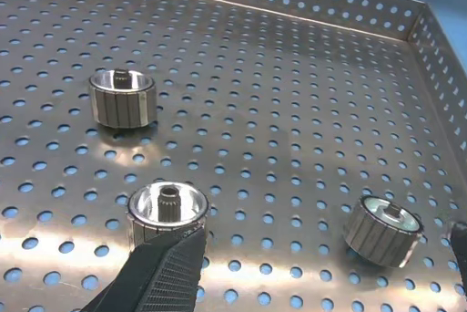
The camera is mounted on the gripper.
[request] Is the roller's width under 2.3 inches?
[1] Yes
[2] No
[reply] 1
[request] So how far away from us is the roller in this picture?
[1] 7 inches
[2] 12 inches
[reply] 1
